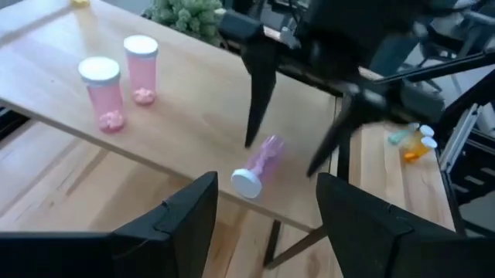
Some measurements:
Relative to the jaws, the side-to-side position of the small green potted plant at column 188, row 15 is 4 in to the left.
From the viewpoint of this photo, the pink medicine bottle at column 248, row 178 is 8 in away.
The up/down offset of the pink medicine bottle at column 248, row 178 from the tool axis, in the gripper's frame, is 2 in down.
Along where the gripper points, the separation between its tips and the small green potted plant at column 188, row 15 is 15 in.
